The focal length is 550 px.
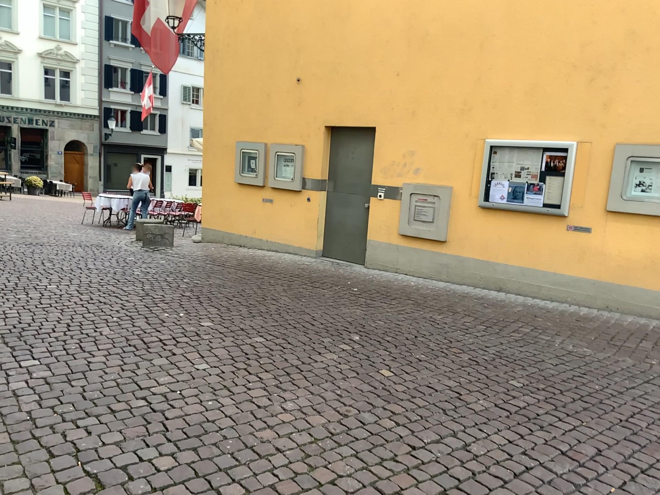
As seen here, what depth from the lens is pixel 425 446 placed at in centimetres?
281

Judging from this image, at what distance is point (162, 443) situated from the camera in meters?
2.63

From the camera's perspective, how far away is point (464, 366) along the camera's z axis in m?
4.12

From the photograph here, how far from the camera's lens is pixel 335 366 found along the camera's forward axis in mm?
3912

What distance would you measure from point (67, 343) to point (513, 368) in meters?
3.28

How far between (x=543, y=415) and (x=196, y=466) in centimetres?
207

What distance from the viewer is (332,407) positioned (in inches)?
127

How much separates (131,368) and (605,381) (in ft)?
10.9

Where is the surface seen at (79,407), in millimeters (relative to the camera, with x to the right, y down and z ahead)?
(-1309, 853, 2938)

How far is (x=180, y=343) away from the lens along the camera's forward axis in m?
4.12

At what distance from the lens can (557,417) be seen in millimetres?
3271

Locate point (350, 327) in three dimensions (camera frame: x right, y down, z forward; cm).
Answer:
(23, 72, 495)

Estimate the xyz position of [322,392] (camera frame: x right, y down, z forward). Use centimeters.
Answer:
(-1, 90, 343)

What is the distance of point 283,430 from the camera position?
2.88m

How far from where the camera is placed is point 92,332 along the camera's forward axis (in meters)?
4.22
